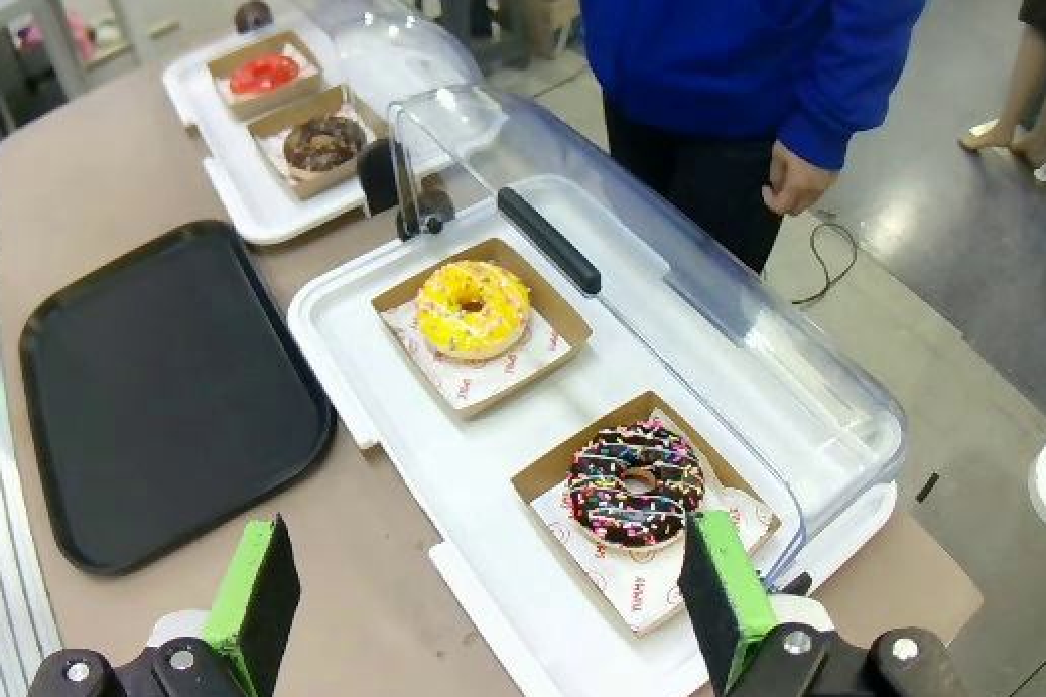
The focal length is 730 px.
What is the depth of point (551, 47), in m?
2.734
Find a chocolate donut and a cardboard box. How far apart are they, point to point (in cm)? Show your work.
Chocolate donut: at (651, 456), depth ≈ 48.8 cm
Cardboard box: at (490, 377), depth ≈ 58.0 cm
Gap in the image plane ≈ 12.4 cm
Depth gap = 58.0 - 48.8 = 9.2 cm
Distance = √(gap in the image plane² + depth gap²) = √(12.4² + 9.2²) = 15.4 cm
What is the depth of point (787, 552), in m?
0.338
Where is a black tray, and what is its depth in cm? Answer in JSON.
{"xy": [178, 405], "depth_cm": 57.7}
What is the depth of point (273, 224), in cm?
71.9
